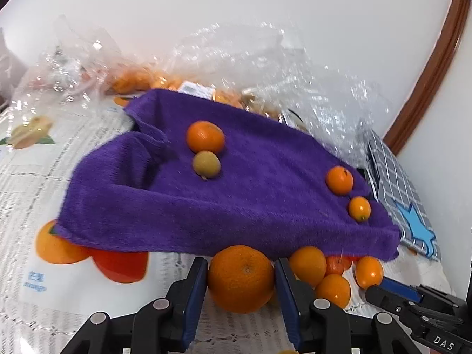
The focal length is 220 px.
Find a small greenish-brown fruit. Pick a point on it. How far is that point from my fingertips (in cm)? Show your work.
Where the fingertips would meet: pixel (240, 264), depth ≈ 13.1 cm
Small greenish-brown fruit: pixel (206, 163), depth ≈ 19.3 cm
Forward = object depth - fingertip depth = 19.3 - 13.1 = 6.2 cm
Right of the fingertips ≈ -3.1 cm
Down from the fingertips ≈ -7.6 cm
Distance = √(forward² + right² + down²) = √(6.2² + (-3.1)² + (-7.6)²) = 10.3 cm
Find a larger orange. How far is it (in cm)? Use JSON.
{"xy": [204, 135], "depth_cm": 21.0}
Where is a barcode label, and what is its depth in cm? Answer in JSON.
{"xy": [192, 89], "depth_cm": 31.3}
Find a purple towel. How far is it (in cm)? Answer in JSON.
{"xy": [135, 195], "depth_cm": 11.5}
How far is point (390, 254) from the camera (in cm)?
23.7
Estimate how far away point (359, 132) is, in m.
0.36
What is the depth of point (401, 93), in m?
0.49
